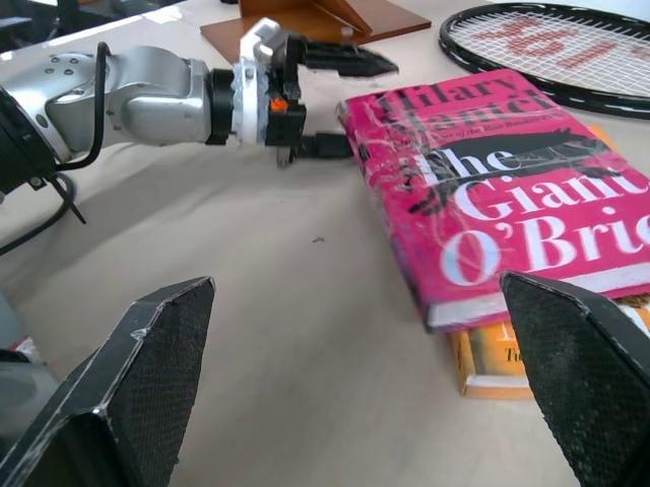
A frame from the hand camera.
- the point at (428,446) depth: 7.7 inches
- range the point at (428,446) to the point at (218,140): 9.7 inches
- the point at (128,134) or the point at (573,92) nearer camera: the point at (128,134)
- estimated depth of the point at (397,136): 11.6 inches
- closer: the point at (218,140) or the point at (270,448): the point at (270,448)
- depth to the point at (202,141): 11.7 inches
